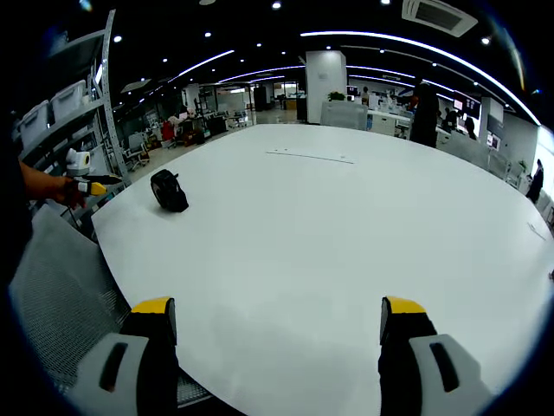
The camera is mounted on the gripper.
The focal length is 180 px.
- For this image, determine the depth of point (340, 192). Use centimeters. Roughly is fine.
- 37 cm
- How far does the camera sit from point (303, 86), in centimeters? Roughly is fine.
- 484 cm
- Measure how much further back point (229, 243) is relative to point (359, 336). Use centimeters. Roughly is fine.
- 13 cm
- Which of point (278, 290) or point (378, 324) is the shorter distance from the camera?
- point (378, 324)
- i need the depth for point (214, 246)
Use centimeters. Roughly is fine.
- 27 cm
